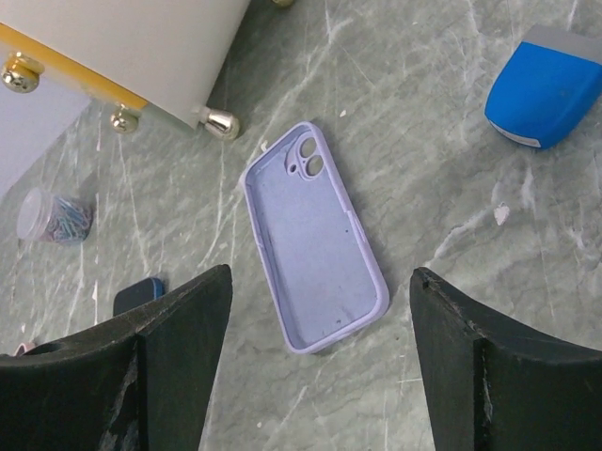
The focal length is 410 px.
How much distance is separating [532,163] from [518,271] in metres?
0.06

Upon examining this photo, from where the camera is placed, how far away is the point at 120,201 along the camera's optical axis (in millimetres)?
467

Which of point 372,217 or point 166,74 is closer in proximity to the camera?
point 372,217

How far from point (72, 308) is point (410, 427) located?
41.3cm

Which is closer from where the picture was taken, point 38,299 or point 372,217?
point 372,217

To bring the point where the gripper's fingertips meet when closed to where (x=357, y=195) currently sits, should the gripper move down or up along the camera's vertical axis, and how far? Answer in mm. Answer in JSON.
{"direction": "up", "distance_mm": 37}

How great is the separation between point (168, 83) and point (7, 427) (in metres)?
0.26

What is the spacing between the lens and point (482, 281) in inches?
7.94

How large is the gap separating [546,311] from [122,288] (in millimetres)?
378

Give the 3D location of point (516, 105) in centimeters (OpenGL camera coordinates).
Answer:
(10.7, 5.9, -19.2)

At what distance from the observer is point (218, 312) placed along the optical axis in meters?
0.14

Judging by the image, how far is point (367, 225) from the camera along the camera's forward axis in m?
0.25

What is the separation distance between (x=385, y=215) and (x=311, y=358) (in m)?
0.10

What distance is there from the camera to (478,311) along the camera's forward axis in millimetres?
94

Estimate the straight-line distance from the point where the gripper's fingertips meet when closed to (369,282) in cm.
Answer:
9.8

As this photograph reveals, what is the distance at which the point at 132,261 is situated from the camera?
422 mm

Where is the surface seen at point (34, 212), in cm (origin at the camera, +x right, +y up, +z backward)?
(-28.8, 1.4, -46.7)

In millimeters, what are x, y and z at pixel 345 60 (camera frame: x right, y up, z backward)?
(33, 122, -298)

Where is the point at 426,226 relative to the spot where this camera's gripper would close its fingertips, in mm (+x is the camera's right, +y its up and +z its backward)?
(64, 17, -79)

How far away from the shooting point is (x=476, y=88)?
8.95 inches

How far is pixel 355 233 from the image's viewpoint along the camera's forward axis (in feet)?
0.81

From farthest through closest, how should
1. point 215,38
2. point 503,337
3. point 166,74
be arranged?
point 215,38, point 166,74, point 503,337

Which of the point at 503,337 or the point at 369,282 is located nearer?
the point at 503,337

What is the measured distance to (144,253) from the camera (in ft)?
1.35

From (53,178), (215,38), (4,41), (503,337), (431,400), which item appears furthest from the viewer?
(53,178)

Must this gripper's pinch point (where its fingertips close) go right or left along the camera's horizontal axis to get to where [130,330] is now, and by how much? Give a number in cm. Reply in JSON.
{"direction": "left", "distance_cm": 4.3}

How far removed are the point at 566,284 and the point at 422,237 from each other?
76mm
